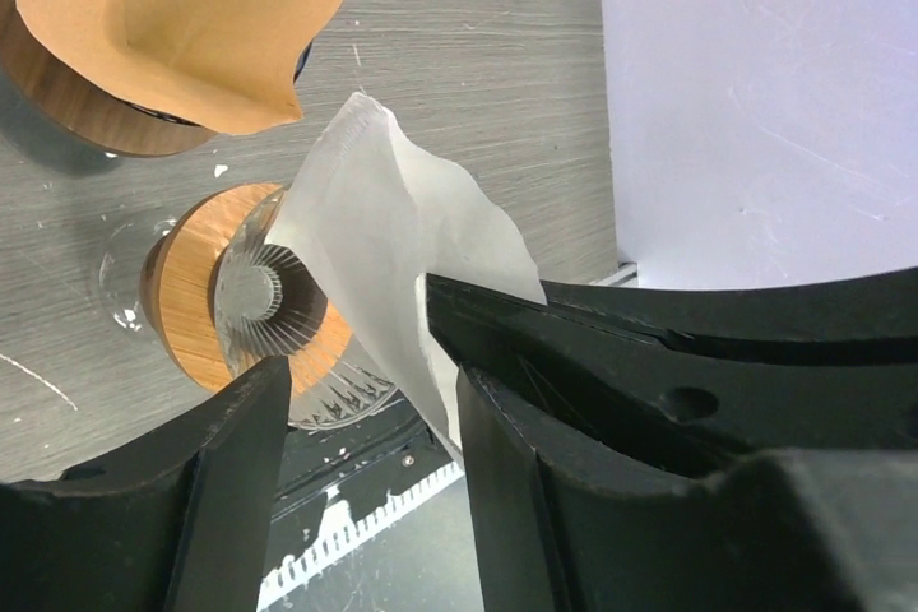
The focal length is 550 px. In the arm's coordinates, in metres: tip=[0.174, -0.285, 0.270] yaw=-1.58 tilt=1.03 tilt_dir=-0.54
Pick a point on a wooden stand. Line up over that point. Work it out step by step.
Wooden stand: pixel (102, 120)
Going straight down, the gripper lands at: (205, 344)
Offset right in the picture ≈ -0.039 m
Offset up in the picture ≈ 0.087 m
Picture right, in the arm's axes = (cos(yaw), sin(yaw)) = (cos(-1.58), sin(-1.58)) = (-0.009, -1.000)
Picture up, in the arm's axes = (-sin(yaw), cos(yaw)) = (1.000, -0.009)
Move = offset right × picture right + offset up × picture up = -0.039 × (-0.009, -1.000) + 0.087 × (1.000, -0.009) = (0.087, 0.038) m
New position = tip + move = (0.174, -0.285) + (0.087, 0.038) = (0.261, -0.247) m
Length of the move = √(0.087² + 0.038²) = 0.095 m
Lined up to begin with (within 0.02 m)? 0.095 ≥ 0.02, so no
